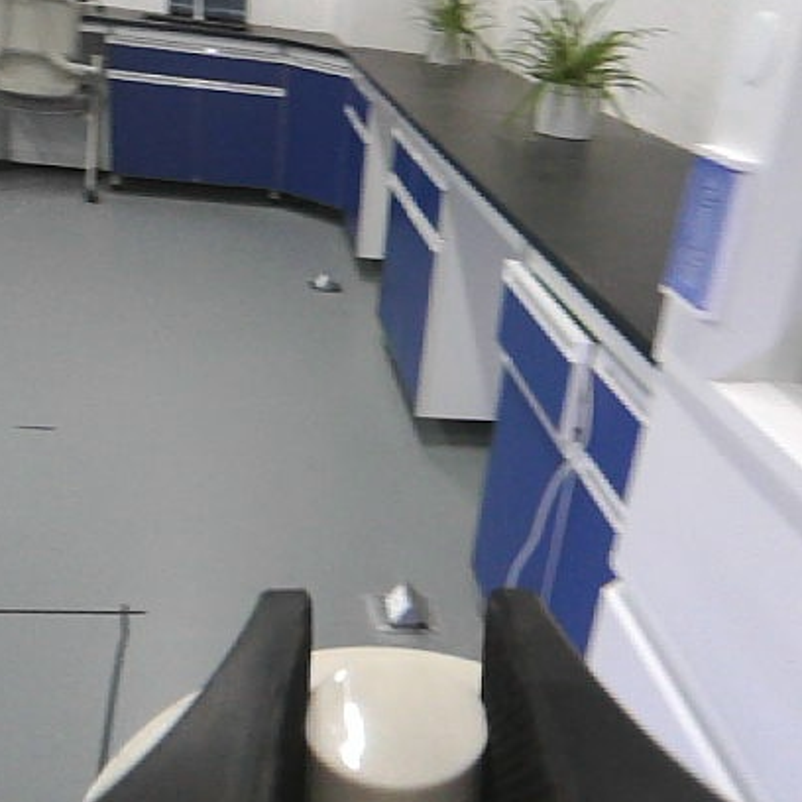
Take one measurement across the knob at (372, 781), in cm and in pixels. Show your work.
True size: about 1.8 cm
Edge pixels: (306, 779), (477, 786)
Size in pixels = sqrt((477 - 306)^2 + (786 - 779)^2) = 171 px
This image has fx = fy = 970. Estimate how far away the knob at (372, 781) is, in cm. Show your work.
Depth = focal length * true size / size in pixels = 970 * 1.8 / 171 = 10.2 cm
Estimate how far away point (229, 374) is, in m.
2.67
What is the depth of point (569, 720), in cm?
8.7
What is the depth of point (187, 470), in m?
2.16
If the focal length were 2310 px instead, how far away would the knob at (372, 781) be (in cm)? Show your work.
Depth = focal length * true size / size in pixels = 2310 * 1.8 / 171 = 24.3 cm
